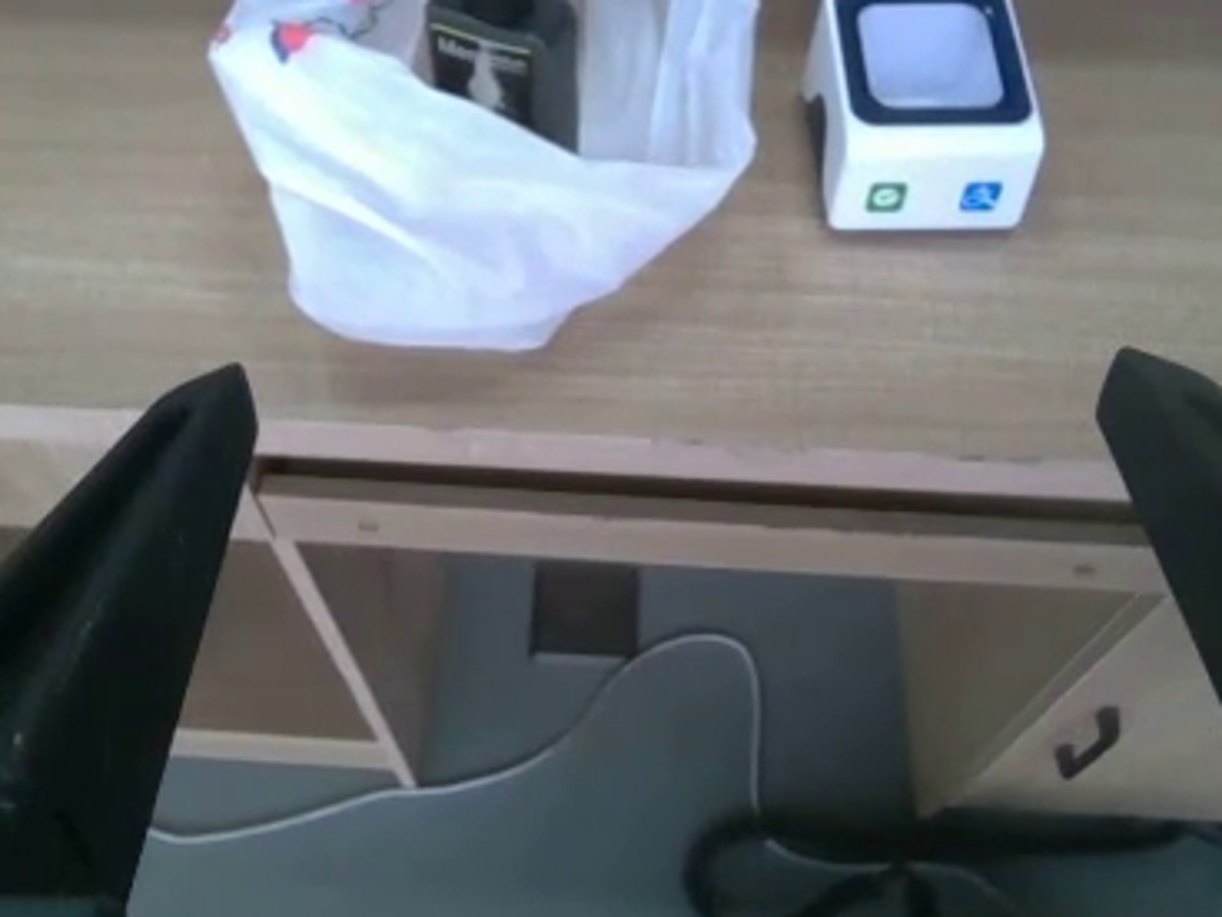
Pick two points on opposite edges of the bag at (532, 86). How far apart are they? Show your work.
Real span ≈ 23.8 cm
Opposite edges: (220, 86), (748, 86)
Span in the image = 748 − 220 = 528 px
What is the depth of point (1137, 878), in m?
1.049
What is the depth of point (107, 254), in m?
0.540
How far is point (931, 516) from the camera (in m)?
0.536
